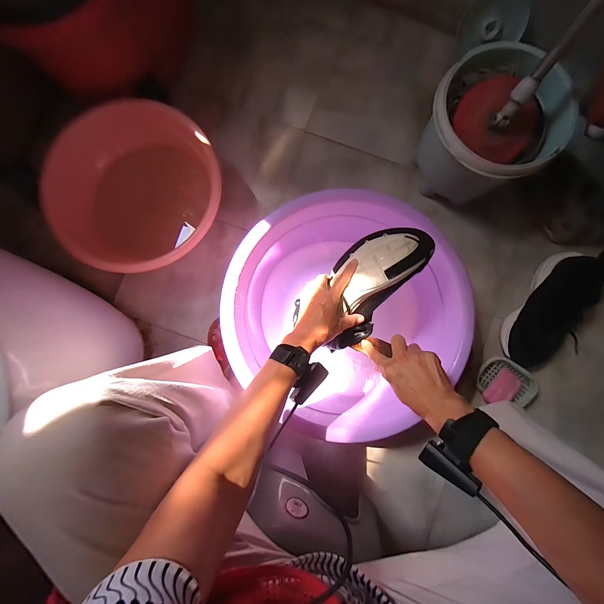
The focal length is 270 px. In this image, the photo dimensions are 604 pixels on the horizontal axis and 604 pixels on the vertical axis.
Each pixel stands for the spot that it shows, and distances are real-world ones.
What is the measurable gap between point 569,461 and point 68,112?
1329mm

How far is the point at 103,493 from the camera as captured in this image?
0.23 meters

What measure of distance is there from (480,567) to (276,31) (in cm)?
114.7

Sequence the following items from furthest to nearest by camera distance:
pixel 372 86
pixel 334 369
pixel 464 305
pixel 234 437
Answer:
pixel 372 86, pixel 334 369, pixel 464 305, pixel 234 437

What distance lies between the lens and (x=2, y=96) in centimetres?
67.2

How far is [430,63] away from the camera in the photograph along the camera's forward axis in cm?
68.4

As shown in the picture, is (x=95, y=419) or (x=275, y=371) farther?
(x=275, y=371)

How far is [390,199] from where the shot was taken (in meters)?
0.49

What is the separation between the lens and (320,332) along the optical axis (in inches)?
16.60

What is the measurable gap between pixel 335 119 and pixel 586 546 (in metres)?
0.84

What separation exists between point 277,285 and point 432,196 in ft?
1.49

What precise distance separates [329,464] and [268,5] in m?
1.14

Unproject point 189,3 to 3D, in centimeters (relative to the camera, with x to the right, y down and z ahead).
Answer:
(-25.8, -68.1, 62.2)

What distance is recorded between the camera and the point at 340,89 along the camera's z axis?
0.71 meters

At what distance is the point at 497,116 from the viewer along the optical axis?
1.663 feet

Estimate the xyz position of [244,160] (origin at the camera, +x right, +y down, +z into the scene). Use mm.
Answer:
(-144, -356, 684)

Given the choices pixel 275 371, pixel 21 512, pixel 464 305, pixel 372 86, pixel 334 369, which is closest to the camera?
pixel 21 512

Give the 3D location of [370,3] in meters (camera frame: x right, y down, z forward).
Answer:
(0.175, -0.757, 0.692)

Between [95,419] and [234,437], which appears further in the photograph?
[234,437]

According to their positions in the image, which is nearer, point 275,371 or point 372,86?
point 275,371

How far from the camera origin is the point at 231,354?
0.47 metres

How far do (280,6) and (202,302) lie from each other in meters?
0.79

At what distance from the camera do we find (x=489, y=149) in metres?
0.54
